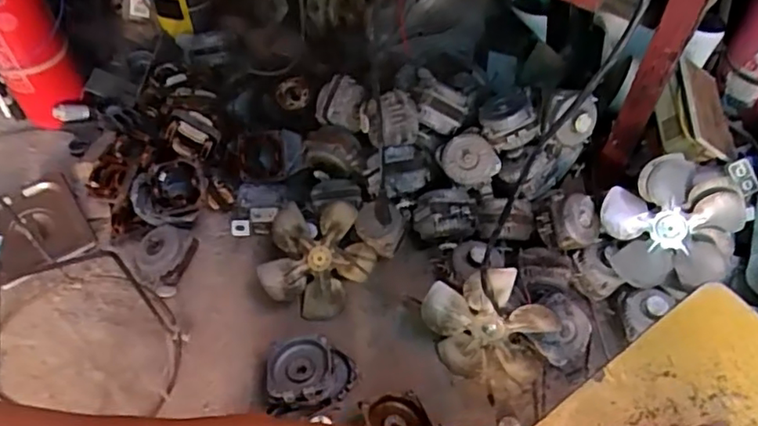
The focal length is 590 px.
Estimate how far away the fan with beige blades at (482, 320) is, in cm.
83.6
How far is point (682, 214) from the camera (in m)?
0.840
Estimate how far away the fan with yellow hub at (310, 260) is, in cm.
91.3
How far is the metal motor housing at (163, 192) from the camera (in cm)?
95.0
